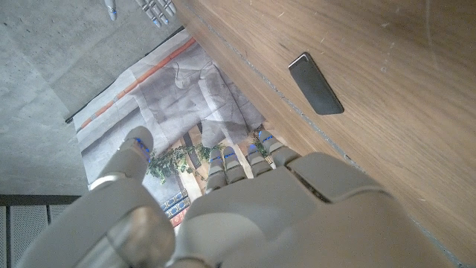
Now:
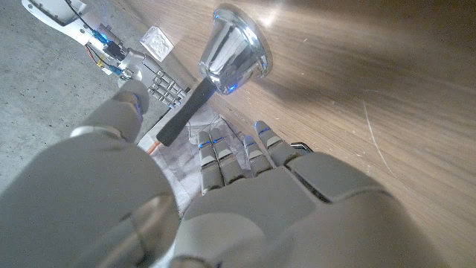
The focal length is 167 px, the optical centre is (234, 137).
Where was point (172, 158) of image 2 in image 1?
[153, 99]
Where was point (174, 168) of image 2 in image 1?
[154, 109]
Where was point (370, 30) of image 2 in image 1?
out of view
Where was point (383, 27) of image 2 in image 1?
out of view
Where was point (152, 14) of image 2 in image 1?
out of view
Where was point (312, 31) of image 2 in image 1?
out of view
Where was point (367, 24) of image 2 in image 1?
out of view
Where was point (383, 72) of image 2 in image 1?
out of view
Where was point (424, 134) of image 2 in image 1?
out of view
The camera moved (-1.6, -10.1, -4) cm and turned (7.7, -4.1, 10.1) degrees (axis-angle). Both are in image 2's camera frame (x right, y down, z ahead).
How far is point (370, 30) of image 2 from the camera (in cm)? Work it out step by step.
In image 1: out of view, so can't triangulate
Estimated depth ≈ 7.9 cm
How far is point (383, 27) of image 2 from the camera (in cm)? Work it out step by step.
In image 1: out of view, so can't triangulate
Estimated depth ≈ 7.4 cm
